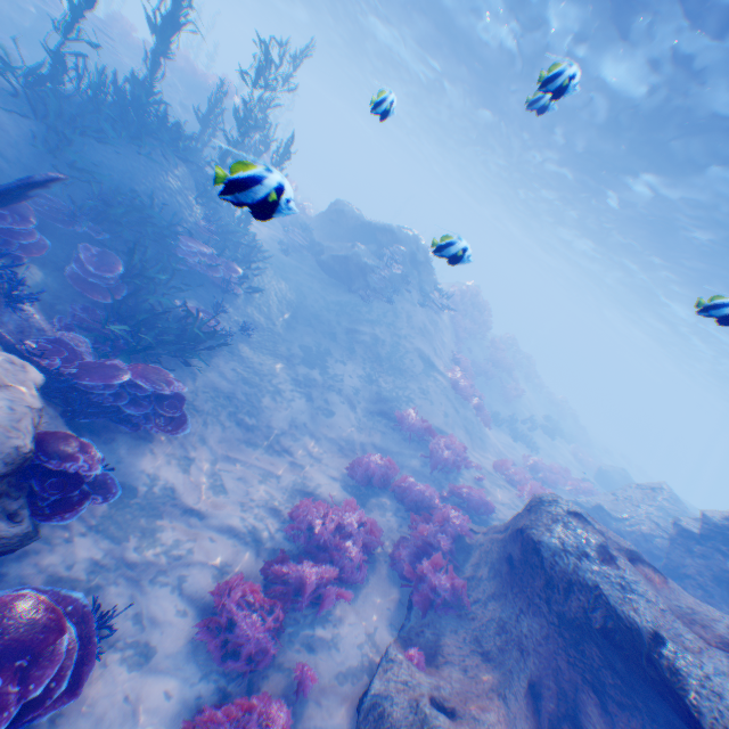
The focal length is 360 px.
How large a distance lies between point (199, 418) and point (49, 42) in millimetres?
18043

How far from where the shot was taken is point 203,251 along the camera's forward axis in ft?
36.2

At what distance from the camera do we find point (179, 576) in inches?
238

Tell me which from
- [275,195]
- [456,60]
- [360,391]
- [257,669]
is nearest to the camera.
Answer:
[275,195]

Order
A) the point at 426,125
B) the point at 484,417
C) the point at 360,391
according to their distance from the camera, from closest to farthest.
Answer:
the point at 360,391 → the point at 484,417 → the point at 426,125

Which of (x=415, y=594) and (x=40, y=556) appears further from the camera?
(x=415, y=594)

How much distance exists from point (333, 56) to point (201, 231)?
36.4 meters

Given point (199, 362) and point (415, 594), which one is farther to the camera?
point (199, 362)

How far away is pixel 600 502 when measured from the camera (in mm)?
13852

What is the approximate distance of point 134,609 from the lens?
5371mm

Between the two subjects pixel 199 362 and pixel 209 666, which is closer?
pixel 209 666

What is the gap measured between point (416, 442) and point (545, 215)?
94.2 ft

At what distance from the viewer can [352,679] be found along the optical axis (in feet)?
18.6

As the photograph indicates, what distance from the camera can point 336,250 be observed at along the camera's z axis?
1738 centimetres

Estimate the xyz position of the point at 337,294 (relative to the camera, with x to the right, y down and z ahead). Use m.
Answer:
(-1.20, -3.14, 16.36)

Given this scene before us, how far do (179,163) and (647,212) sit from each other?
71.4 ft

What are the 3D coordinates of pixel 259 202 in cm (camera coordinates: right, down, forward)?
(-88, -135, 304)

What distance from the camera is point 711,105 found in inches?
423

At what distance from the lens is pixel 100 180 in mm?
9062

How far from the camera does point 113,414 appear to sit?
6.70 meters

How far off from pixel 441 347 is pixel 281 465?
38.3ft

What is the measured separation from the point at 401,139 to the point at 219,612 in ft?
181

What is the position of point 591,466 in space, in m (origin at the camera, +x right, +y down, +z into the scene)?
(17.71, 7.94, 28.41)
